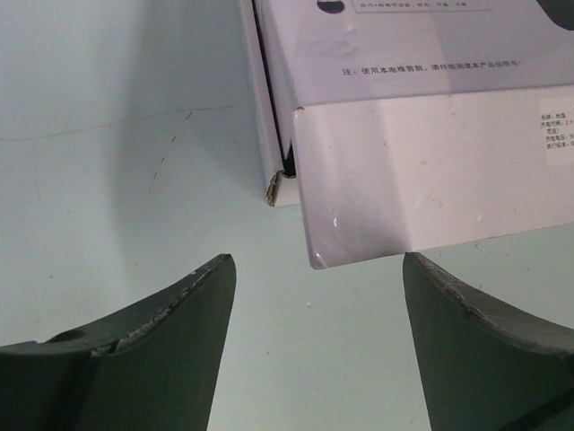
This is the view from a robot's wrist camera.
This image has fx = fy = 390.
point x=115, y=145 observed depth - 24 cm
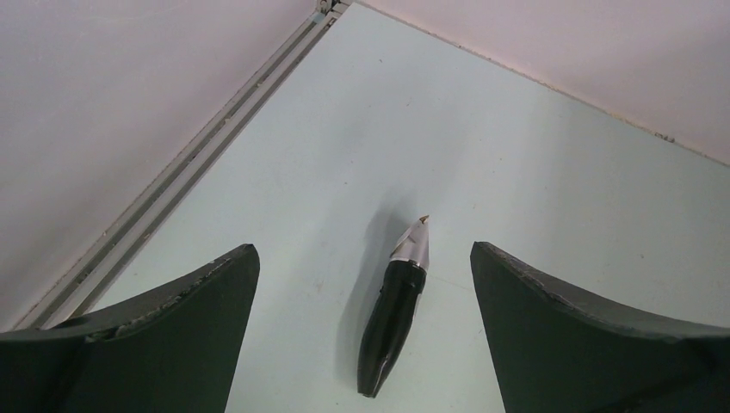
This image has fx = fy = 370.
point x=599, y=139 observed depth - 56 cm
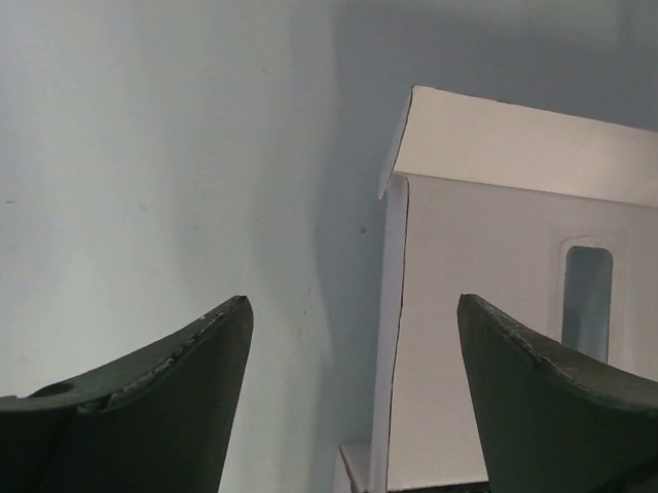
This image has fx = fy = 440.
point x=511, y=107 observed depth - 26 cm
